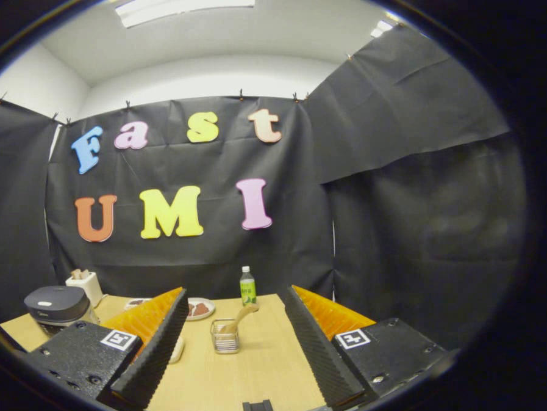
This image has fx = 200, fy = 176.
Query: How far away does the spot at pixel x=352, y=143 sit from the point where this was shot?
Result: 0.928 m
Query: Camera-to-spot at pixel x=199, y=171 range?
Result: 1.024 m
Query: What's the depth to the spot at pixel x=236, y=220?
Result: 1.006 m
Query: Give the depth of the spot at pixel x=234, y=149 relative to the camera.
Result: 1.089 m
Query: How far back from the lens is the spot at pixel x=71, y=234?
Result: 0.675 m
